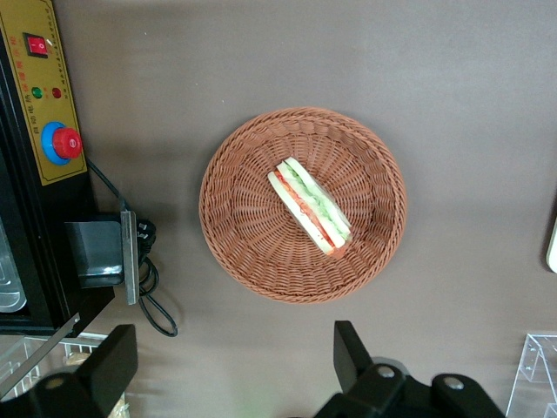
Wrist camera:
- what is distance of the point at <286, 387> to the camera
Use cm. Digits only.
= 65.8
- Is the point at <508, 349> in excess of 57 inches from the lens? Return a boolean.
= false
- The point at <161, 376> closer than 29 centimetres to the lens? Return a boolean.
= false
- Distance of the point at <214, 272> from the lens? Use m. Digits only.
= 0.583
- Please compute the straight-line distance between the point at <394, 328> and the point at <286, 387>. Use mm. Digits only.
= 242
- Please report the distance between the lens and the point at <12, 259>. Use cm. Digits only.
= 46.5
